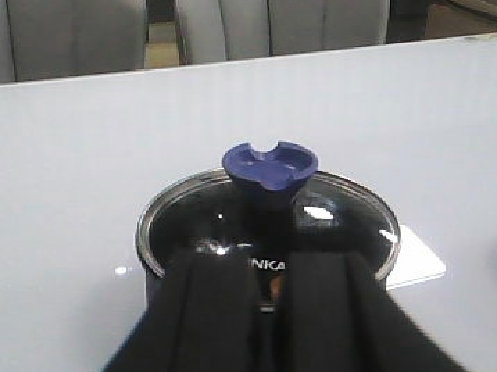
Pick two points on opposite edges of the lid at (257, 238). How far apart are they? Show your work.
Real size ≈ 16.5 cm
Edges: (136, 237), (399, 241)
Size in the image = √((399 − 136)² + (241 − 237)²) = 263 px
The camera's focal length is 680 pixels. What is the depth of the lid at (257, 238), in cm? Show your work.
Depth = focal length × real size ÷ size in the image = 680 × 16.5 ÷ 263 = 42.7 cm
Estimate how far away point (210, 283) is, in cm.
9.8
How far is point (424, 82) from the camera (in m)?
0.959
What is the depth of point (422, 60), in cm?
104.8
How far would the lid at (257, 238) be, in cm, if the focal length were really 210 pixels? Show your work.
Depth = focal length × real size ÷ size in the image = 210 × 16.5 ÷ 263 = 13.2 cm
